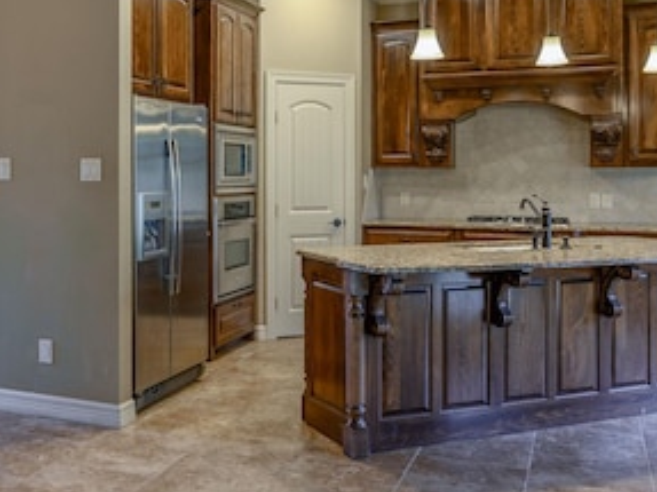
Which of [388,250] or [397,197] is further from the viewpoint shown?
[397,197]

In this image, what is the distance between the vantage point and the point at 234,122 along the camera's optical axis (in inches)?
227

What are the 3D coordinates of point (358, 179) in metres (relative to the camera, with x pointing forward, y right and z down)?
(6.75, 0.23, -0.57)

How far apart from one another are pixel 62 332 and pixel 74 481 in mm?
1037

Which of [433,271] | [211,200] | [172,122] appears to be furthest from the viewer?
[211,200]

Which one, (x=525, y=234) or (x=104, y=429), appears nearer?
(x=104, y=429)

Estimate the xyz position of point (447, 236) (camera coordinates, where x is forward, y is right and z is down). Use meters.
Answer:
(6.52, 0.92, -0.09)

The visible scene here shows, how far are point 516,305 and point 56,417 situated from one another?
2.53 meters

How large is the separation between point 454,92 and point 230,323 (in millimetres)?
2715

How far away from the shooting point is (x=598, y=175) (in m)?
6.84

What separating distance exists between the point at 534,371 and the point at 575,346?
0.95 feet

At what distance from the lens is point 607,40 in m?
6.22

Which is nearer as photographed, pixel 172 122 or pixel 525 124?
pixel 172 122

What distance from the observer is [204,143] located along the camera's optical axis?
5056mm

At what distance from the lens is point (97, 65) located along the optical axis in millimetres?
4063

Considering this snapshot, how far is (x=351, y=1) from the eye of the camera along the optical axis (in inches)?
260

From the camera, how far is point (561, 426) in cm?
449

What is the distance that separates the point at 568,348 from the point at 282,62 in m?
3.16

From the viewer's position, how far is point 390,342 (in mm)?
3951

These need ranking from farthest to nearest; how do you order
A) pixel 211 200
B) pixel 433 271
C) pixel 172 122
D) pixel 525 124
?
pixel 525 124, pixel 211 200, pixel 172 122, pixel 433 271

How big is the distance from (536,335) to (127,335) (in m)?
2.16

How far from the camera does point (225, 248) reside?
5694 millimetres

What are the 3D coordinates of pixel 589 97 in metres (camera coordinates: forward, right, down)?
(6.54, 2.04, -1.20)
